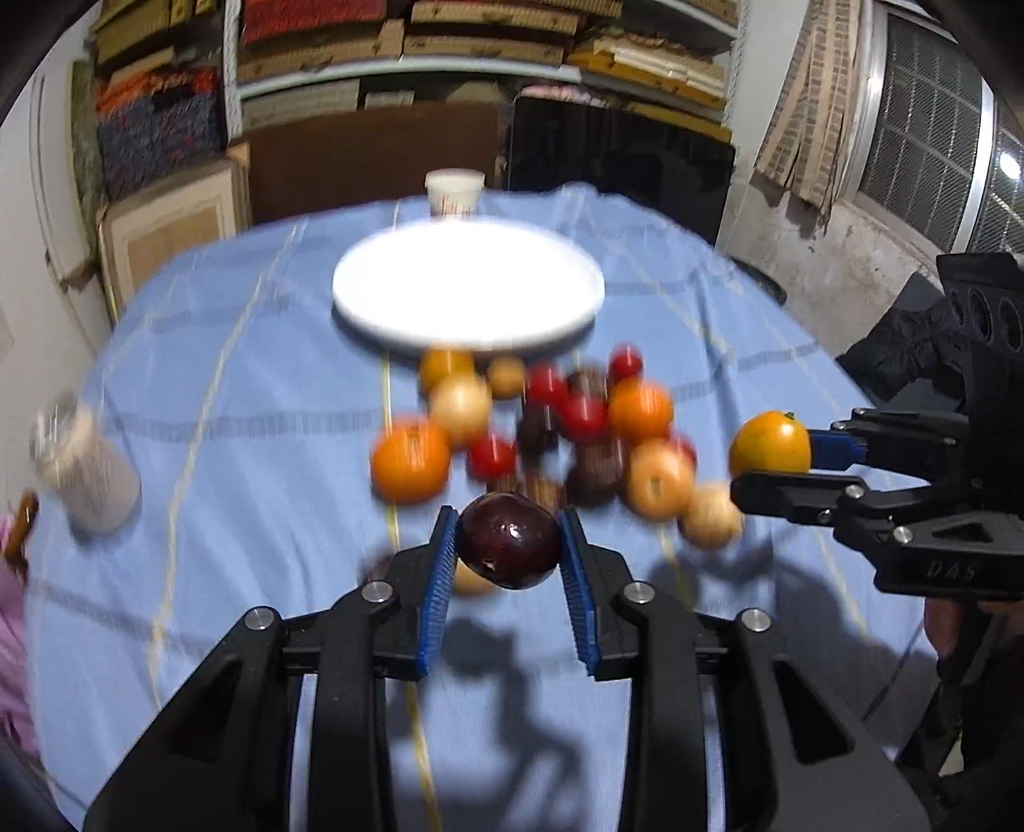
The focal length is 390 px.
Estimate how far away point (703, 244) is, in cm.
52.4
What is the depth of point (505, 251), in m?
0.42
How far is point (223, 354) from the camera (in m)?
0.29
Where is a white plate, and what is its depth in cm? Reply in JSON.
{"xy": [466, 285], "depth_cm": 37.5}
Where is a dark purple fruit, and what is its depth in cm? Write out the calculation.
Position in the image: (510, 541)
Opposite edges: (462, 511), (554, 569)
Apparent size = √((554 - 462)² + (569 - 511)²) = 109 px
True size ≈ 3.0 cm
Depth = focal length · true size / apparent size = 390 · 3.0 / 109 = 10.7 cm
